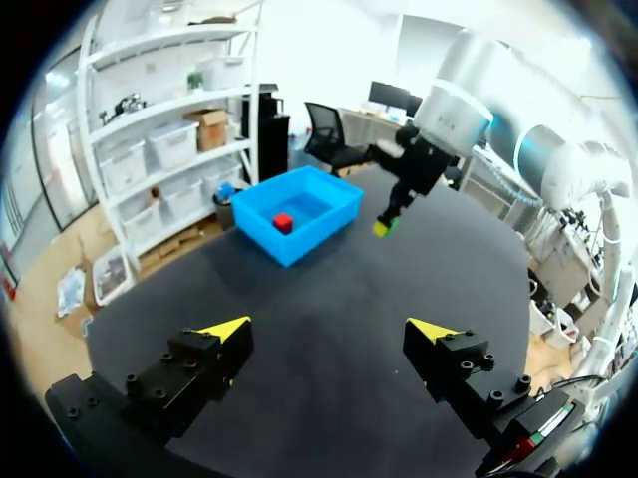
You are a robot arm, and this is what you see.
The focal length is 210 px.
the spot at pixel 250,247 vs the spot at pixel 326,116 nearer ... The spot at pixel 250,247.
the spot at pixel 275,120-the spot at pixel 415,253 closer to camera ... The spot at pixel 415,253.
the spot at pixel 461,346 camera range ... 0.064 meters.
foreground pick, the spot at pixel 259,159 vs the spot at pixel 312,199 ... The spot at pixel 312,199.
